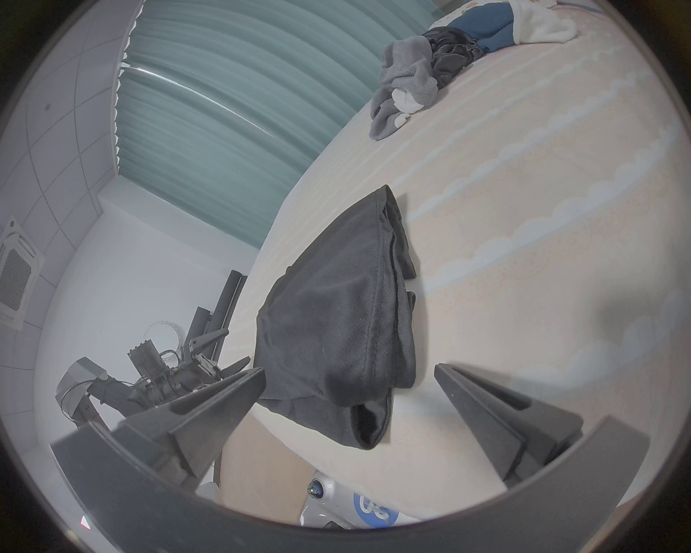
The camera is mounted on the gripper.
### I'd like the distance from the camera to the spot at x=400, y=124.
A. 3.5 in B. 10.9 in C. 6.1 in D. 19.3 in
B

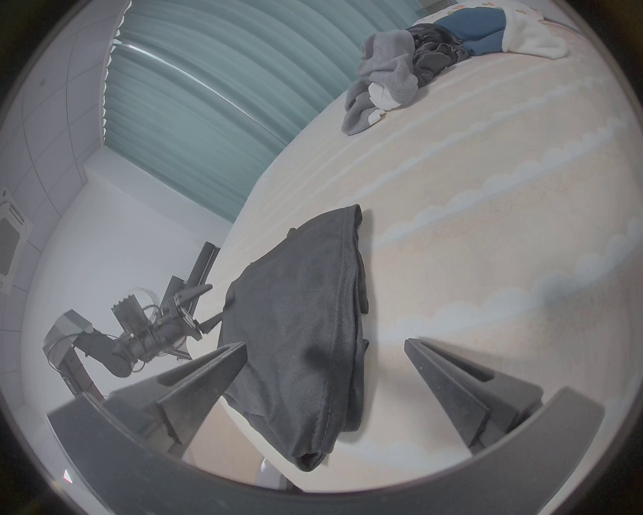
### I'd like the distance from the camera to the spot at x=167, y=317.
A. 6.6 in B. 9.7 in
B

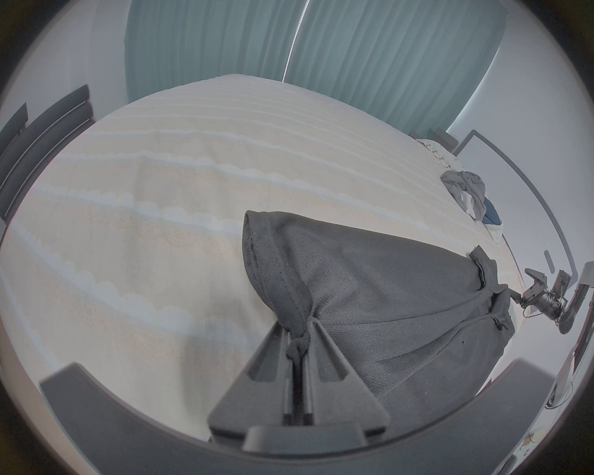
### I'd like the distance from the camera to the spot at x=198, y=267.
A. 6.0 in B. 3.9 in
B

